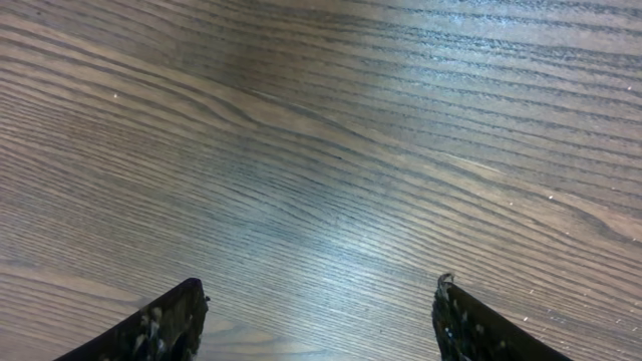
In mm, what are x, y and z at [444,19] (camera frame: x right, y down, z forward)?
(53, -70, 140)

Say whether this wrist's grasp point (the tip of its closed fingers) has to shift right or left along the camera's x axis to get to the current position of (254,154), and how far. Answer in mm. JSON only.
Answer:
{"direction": "left", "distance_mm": 35}

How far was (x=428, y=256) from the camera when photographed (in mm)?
191

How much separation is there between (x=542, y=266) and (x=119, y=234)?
25.7cm

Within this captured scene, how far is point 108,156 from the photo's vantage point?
182 millimetres

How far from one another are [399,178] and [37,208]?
22.1 cm

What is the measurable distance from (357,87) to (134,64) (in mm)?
110

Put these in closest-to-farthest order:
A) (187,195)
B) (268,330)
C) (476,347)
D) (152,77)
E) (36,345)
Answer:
1. (476,347)
2. (152,77)
3. (187,195)
4. (268,330)
5. (36,345)

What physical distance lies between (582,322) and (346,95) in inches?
8.04

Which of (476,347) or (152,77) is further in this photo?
(152,77)

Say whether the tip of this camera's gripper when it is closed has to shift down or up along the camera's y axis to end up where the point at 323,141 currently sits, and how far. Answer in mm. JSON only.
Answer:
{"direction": "up", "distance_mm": 54}

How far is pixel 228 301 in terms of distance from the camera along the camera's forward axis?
0.221 meters

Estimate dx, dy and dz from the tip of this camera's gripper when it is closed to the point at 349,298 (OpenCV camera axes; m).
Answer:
(0.019, 0.042, 0.115)

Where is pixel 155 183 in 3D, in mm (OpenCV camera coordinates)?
(-95, 1, 186)

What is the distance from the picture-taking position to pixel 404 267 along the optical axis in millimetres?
196

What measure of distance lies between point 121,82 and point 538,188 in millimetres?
220

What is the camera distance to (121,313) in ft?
0.774

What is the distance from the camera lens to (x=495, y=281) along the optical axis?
0.639 ft

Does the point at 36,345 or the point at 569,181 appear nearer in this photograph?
the point at 569,181

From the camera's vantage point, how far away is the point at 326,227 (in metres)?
0.189

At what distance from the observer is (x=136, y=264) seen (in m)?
0.214

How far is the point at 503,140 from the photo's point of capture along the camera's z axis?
0.159 metres

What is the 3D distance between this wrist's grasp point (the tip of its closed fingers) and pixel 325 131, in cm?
9.1

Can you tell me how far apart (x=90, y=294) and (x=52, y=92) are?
14.3cm

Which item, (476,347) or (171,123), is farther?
(171,123)

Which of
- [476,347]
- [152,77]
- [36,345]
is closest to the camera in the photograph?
[476,347]

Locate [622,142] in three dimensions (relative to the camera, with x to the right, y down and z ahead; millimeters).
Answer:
(144, -18, 154)
